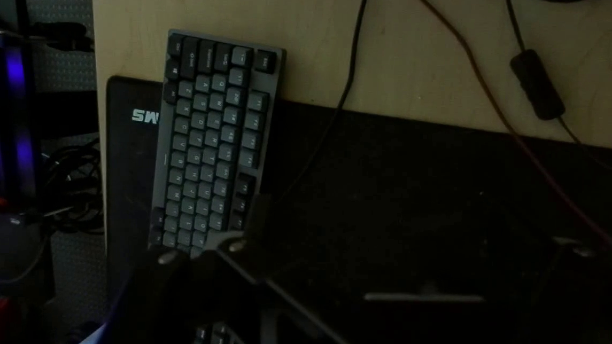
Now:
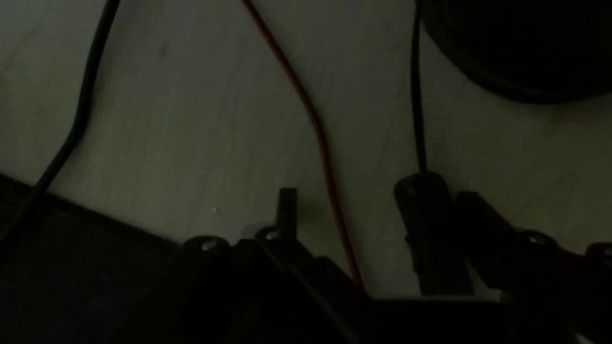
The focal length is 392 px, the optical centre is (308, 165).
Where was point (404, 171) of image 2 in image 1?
[513, 54]
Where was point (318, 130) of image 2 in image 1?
[464, 45]
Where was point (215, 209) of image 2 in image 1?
[420, 97]
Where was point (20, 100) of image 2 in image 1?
[324, 70]
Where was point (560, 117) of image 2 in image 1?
[596, 3]
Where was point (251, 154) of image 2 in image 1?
[432, 66]
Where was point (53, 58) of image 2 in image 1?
[336, 48]
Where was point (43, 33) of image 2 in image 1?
[330, 38]
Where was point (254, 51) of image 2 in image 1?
[425, 17]
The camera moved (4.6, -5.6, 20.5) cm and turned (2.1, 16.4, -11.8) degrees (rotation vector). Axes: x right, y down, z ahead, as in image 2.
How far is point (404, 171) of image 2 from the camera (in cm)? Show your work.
Match in image 1: (513, 54)
Lens distortion: small
Without the rotation = (513, 54) rotated by (-2.1, -16.4, 11.8) degrees = (400, 108)
Parallax in y = 108 - 171 = -63 px
Pixels from centre = 108 - 165 = -57 px
Depth = (focal length × move down - pixels from centre × move ahead) / parallax = (392 × (-5.6) - (-57) × 20.5) / (-63) = (-2195.2 - (-1168.5)) / (-63) = -1026.7 / (-63) = 16.3 cm
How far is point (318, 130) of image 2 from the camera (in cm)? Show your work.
Match in image 1: (464, 45)
Lens distortion: small
Without the rotation = (464, 45) rotated by (-2.1, -16.4, 11.8) degrees = (362, 89)
Parallax in x = 362 - 318 = 44 px
Pixels from centre = 362 - 308 = 54 px
Depth = (focal length × move right - pixels from centre × move ahead) / parallax = (392 × 4.6 - 54 × 20.5) / 44 = (1803.2 - 1107) / 44 = 696.2 / 44 = 15.8 cm
